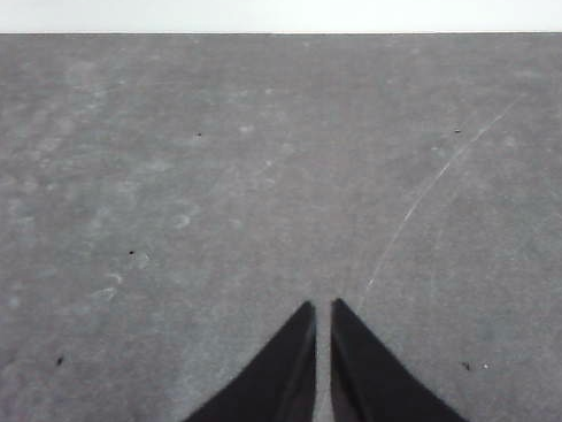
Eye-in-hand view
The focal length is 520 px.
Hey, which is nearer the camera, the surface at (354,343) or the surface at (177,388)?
The surface at (354,343) sits closer.
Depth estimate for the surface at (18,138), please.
It's roughly 45.4 cm from the lens.
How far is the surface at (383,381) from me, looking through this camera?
About 8.4 cm from the camera.
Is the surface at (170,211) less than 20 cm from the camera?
no
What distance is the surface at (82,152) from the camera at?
Close to 43.1 cm.
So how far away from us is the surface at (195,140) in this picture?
The surface at (195,140) sits about 44.4 cm away.
